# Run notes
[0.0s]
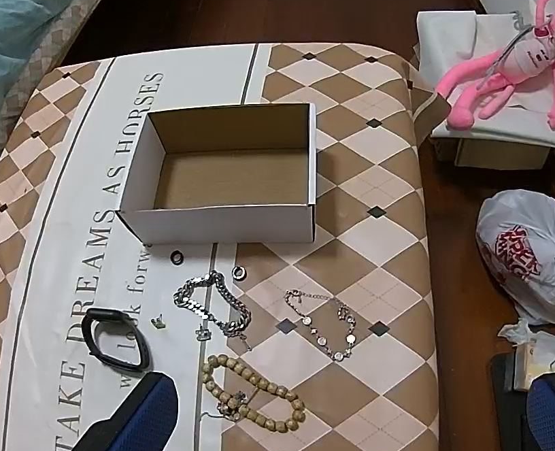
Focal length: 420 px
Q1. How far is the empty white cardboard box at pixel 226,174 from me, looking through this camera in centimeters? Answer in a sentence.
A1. The empty white cardboard box at pixel 226,174 sits about 45.7 cm away.

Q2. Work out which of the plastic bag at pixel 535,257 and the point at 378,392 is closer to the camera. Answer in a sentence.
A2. The point at 378,392 is in front.

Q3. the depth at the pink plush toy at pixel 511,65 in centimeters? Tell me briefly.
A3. Around 79.0 cm.

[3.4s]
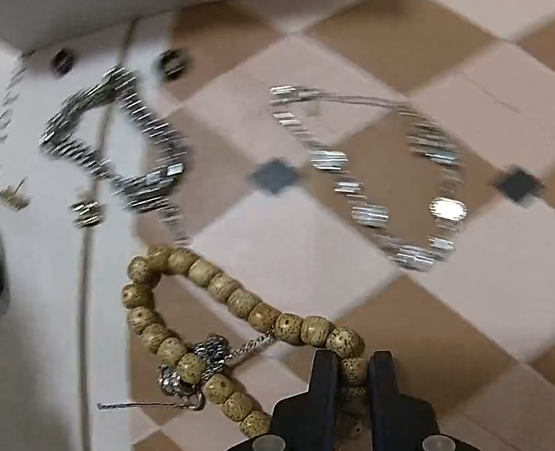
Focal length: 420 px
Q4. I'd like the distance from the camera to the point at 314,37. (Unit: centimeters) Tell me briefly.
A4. Depth: 15.3 cm.

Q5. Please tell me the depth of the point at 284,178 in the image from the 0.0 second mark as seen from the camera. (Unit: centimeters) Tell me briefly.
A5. Roughly 44.5 cm from the viewpoint.

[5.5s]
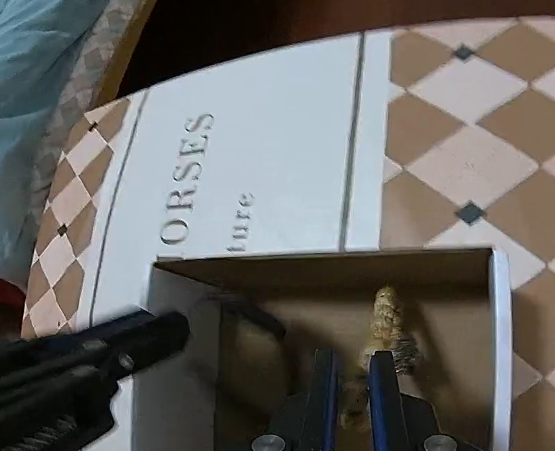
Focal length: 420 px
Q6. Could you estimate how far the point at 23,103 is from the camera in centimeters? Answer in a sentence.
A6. The point at 23,103 sits about 46.2 cm away.

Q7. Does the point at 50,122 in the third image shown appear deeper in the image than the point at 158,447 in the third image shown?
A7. Yes.

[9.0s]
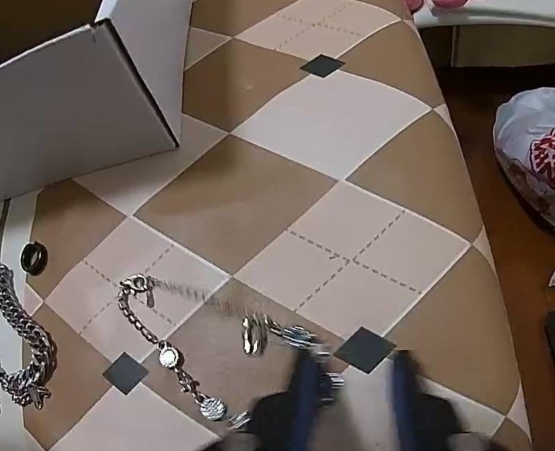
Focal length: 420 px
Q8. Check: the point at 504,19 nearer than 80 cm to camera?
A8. Yes.

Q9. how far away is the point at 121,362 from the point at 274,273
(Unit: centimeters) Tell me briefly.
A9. 6.5 cm or so.

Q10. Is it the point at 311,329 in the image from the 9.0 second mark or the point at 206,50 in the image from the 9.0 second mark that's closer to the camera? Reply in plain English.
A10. Looks like the point at 311,329 in the image from the 9.0 second mark.

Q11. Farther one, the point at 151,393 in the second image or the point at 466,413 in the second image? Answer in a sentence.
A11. The point at 151,393 in the second image is further away.

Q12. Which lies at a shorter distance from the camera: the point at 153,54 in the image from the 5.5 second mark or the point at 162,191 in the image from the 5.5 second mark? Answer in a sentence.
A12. The nearer one is the point at 162,191 in the image from the 5.5 second mark.

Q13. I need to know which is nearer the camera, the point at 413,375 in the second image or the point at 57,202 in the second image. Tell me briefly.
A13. The point at 413,375 in the second image, I think.

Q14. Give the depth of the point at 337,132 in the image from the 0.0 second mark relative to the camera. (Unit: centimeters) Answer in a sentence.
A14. I'd say 47.4 cm.

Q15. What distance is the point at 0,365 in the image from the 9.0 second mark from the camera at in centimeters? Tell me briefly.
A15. Somewhere near 14.6 cm.

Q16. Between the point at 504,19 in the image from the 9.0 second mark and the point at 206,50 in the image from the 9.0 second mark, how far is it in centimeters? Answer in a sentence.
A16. I'd say 54.5 cm.

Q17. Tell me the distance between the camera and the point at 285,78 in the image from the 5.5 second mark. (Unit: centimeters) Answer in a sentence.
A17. I'd say 32.2 cm.

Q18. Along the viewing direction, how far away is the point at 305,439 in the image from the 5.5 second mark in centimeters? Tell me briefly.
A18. Somewhere near 7.7 cm.

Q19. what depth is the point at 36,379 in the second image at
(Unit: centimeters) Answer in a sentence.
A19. Its depth is about 15.3 cm.

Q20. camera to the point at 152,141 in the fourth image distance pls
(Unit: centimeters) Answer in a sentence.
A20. The camera is 16.4 cm from the point at 152,141 in the fourth image.

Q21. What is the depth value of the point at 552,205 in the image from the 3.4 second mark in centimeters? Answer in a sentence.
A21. The point at 552,205 in the image from the 3.4 second mark sits about 12.3 cm away.

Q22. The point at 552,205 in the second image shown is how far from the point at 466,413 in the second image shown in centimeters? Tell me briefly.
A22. About 7.8 cm apart.

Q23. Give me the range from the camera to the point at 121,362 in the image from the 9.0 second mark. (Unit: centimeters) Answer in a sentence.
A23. That's 13.8 cm.

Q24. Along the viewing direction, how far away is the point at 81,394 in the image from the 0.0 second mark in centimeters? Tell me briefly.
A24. Close to 35.8 cm.

